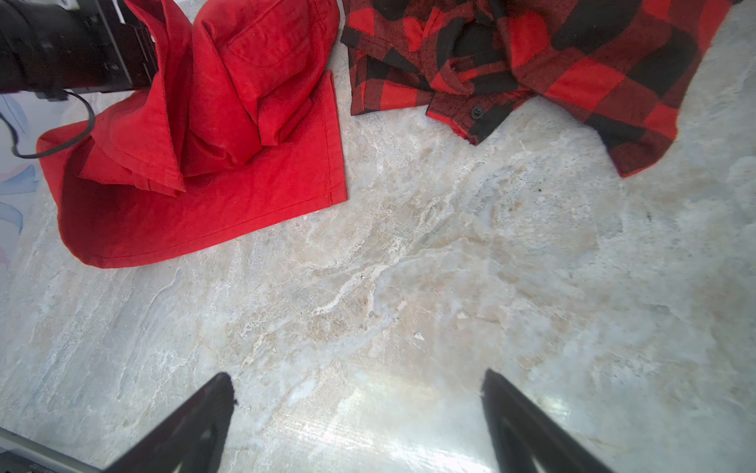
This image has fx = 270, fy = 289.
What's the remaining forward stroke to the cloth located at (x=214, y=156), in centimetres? 24.9 centimetres
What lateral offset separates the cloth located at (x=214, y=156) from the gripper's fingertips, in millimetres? 163 millimetres to the left
